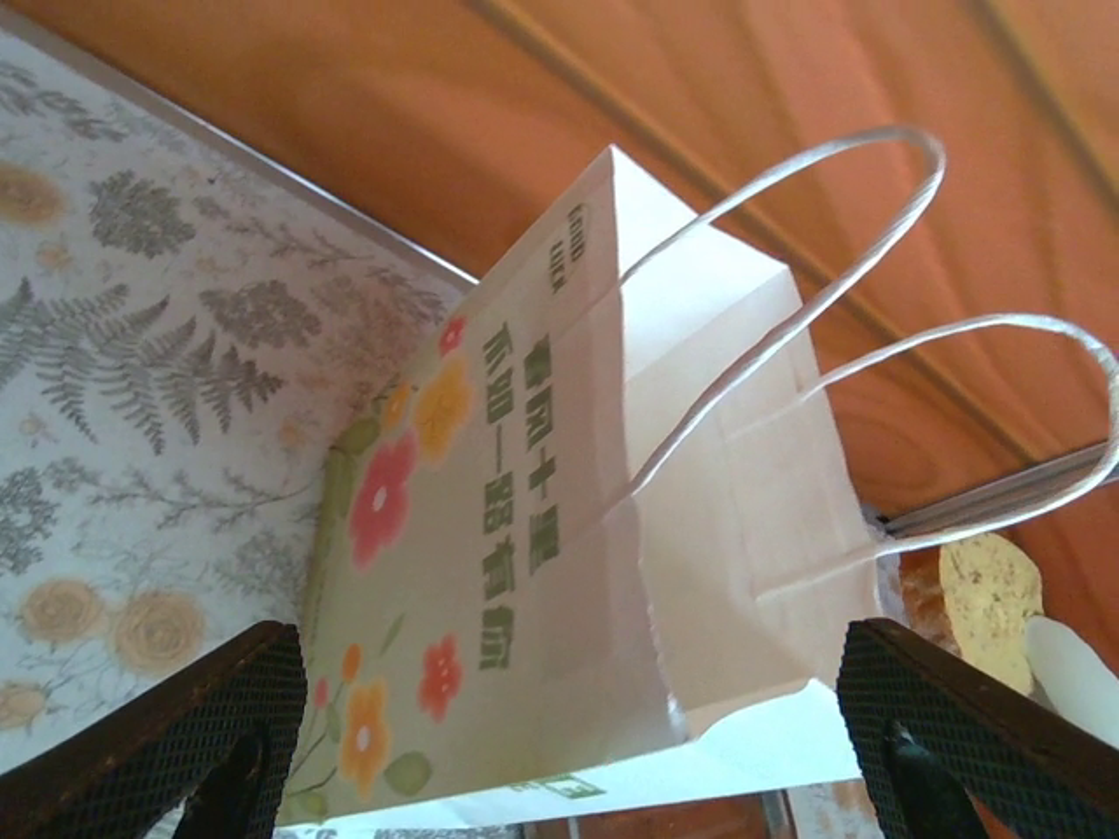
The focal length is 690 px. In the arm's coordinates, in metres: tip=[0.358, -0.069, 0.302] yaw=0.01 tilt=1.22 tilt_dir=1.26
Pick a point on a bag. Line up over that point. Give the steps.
Bag: at (591, 572)
Spot straight below the gripper: (103, 829)
Gap right in the picture: about 0.051 m
Gap up in the picture: about 0.045 m
Picture right, in the arm's axes = (cos(yaw), sin(yaw)) = (cos(0.01), sin(0.01)) = (1.000, 0.010)
Picture up, in the arm's axes = (-sin(yaw), cos(yaw)) = (-0.010, 1.000)
Move = gap right * picture right + gap up * picture up = 0.051 * (1.000, 0.010) + 0.045 * (-0.010, 1.000) = (0.051, 0.046) m
Goal = tip + move = (0.358, -0.069) + (0.051, 0.046) = (0.409, -0.023) m
Distance to move = sqrt(0.051^2 + 0.046^2) = 0.069 m
Lined up to begin with (within 0.02 m)? 0.069 >= 0.02, so no
